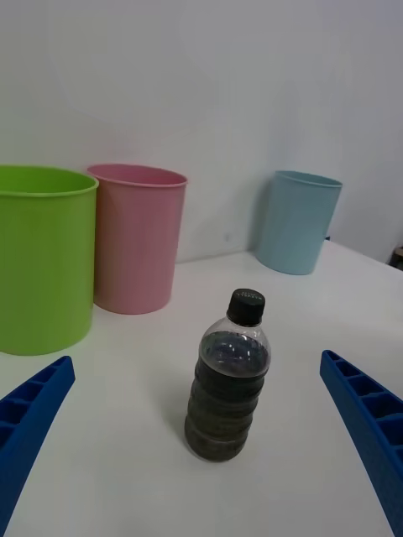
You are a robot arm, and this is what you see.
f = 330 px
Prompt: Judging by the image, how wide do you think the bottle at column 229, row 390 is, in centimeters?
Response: Approximately 6.5 cm.

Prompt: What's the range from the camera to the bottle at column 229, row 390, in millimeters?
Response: Approximately 295 mm.

